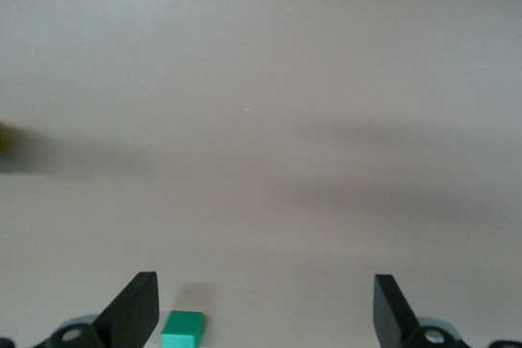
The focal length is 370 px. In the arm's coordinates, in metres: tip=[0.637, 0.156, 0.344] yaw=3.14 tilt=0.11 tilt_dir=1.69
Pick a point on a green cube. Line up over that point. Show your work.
Green cube: pixel (183, 331)
Going straight down, the gripper lands at: (280, 137)
Gap right in the image ≈ -0.149 m
Gap up in the image ≈ -0.278 m
Image right, in the arm's axes = (cos(yaw), sin(yaw)) = (cos(3.14), sin(3.14)) = (-1.000, 0.002)
Image up, in the arm's axes = (-sin(yaw), cos(yaw)) = (-0.002, -1.000)
Move = gap right × image right + gap up × image up = -0.149 × (-1.000, 0.002) + (-0.278) × (-0.002, -1.000) = (0.150, 0.278) m
Goal = tip + move = (0.637, 0.156) + (0.150, 0.278) = (0.787, 0.434) m
Distance to move = √(0.150² + 0.278²) = 0.316 m
Already lined up (within 0.02 m)? 0.316 ≥ 0.02, so no
